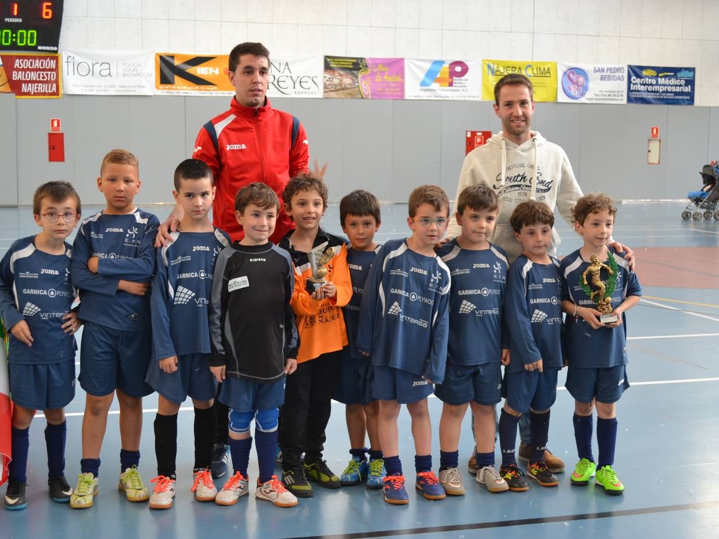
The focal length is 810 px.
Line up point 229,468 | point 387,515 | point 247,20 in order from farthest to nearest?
1. point 247,20
2. point 229,468
3. point 387,515

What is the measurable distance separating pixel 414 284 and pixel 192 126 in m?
17.3

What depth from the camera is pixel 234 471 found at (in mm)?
3820

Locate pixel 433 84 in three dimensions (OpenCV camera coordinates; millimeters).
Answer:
(1957, -4892, 21336)

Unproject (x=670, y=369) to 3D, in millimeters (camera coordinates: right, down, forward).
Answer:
(2361, 757, 6136)

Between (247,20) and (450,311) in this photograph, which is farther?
(247,20)

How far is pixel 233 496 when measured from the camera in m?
3.73

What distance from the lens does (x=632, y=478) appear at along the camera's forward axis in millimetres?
4062

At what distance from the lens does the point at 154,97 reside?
19.8 meters

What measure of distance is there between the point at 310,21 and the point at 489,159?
17.1 meters

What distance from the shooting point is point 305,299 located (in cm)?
378

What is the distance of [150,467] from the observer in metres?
4.18

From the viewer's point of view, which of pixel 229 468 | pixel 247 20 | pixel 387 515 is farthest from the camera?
pixel 247 20

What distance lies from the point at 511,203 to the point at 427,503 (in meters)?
1.62

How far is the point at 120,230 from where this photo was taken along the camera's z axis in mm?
3779

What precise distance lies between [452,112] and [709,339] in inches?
608

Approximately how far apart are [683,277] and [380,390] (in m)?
7.69

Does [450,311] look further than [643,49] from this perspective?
No

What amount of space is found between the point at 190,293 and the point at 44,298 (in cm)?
67

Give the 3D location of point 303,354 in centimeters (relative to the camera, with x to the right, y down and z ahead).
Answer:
(-27, 42, 392)

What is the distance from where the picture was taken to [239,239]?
4.30 meters

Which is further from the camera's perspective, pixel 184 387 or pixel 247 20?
pixel 247 20

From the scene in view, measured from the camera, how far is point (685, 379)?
5.84 meters
